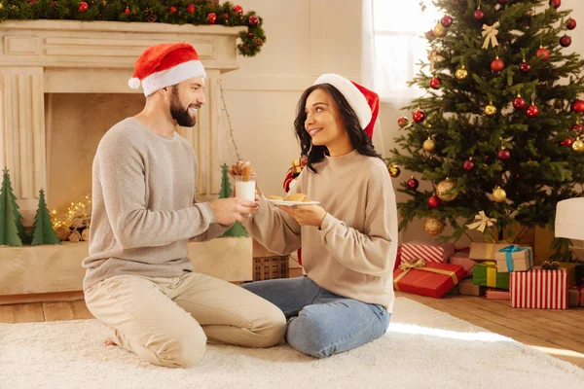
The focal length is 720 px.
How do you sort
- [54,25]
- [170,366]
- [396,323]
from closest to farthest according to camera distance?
1. [170,366]
2. [396,323]
3. [54,25]

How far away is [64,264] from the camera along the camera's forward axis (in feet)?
12.1

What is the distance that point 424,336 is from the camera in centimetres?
280

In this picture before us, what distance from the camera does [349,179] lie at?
2709 millimetres

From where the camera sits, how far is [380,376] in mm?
2283

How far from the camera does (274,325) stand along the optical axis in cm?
260

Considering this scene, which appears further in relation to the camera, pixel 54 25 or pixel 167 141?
pixel 54 25

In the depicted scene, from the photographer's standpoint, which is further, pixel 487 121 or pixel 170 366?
pixel 487 121

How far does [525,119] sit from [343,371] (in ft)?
6.85

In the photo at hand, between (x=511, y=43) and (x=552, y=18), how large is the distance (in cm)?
25

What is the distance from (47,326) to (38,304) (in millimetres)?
675

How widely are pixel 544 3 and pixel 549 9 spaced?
0.98 meters

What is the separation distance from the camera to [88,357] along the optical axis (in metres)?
2.52

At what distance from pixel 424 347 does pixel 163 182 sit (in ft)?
3.68

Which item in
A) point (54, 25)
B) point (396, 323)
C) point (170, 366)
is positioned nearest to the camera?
point (170, 366)

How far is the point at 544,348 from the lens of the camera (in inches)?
108

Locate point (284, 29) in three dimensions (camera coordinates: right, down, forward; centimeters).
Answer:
(-5, -108, 474)

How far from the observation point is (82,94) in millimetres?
4215

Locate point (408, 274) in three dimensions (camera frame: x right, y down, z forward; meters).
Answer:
(0.65, 0.45, 4.01)

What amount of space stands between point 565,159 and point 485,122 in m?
0.47

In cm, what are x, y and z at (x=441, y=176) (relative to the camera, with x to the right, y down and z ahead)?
(82, -10, 397)

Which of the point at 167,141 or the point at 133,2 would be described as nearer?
the point at 167,141

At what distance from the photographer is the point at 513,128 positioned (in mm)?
3807
